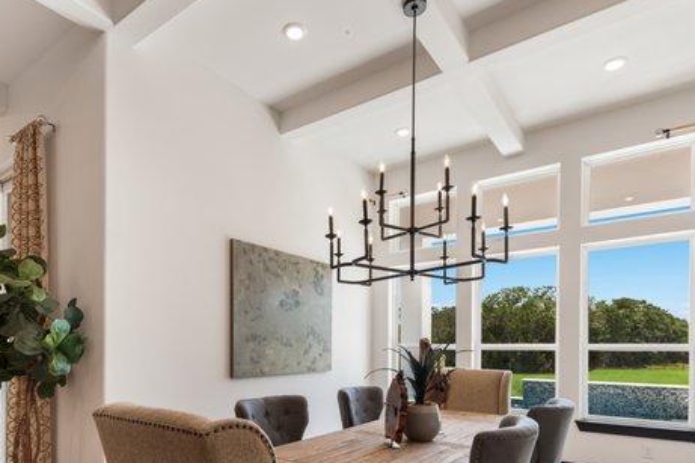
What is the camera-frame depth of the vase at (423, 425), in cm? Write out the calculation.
Edge pixels: (423, 404), (423, 443)
Actual size across the line of sight ≈ 21.0 cm
Size in pixels = 443 − 404 = 39 px
Focal length ≈ 490 px
Depth = focal length × actual size ÷ size in pixels = 490 × 21.0 ÷ 39 = 263.8 cm
